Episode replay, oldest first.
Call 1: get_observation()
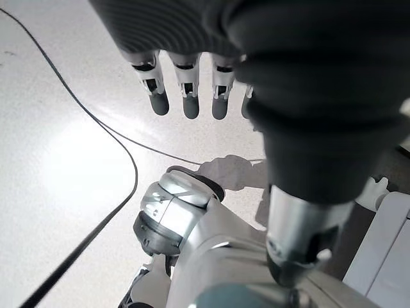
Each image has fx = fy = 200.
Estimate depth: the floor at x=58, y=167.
24 inches
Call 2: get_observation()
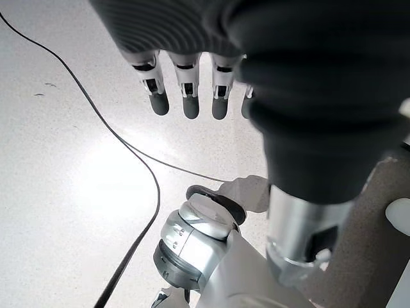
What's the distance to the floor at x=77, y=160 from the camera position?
26 inches
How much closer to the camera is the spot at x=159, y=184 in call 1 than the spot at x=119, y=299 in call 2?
14 inches
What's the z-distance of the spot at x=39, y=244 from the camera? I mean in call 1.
25 inches
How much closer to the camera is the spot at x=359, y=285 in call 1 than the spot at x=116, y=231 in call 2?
5 inches
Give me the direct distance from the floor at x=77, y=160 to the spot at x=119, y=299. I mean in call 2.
18 inches
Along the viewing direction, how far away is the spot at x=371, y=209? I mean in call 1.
23 inches
